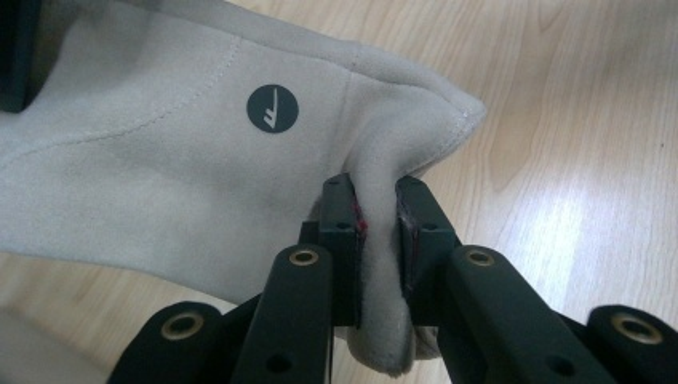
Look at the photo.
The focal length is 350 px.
What is the distance between the camera and the point at (530, 159) in centimetres? Format: JSON
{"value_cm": 21.0}
What is the distance between the camera and the point at (341, 245) in centimetres? Format: JSON
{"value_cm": 7.7}
What is the distance between the camera and the point at (400, 21) in centimetres? Format: JSON
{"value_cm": 26.3}
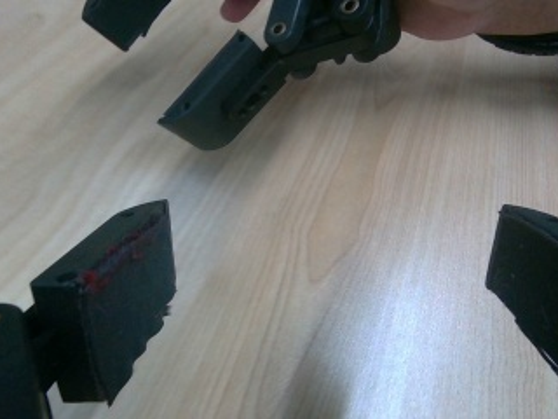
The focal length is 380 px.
What is the distance between the camera and the point at (147, 215) in centimetres? Format: JSON
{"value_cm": 8.5}
What is the distance between the camera and the point at (210, 159) in centimetres? Format: JSON
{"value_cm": 19.5}
What is the distance between the camera and the point at (398, 236) in centimetres? Format: JSON
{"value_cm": 18.2}
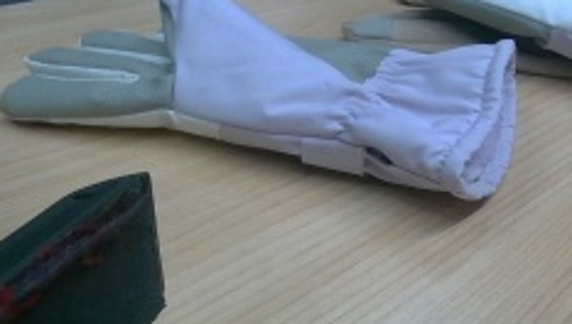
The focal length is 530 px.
What is the distance between the camera and the point at (435, 212) in centimetres? Format: JSON
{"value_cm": 20.3}
What is the distance between the camera and the point at (367, 300) in centimetres? Format: JSON
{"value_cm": 16.8}
What is the distance between the camera and the point at (448, 155) in centimetres? Format: JSON
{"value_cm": 18.2}
